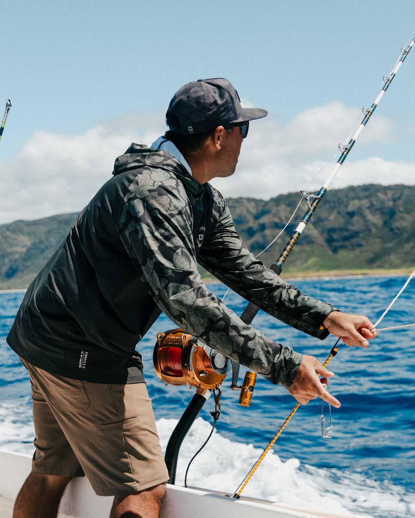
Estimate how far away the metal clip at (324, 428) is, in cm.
181.3
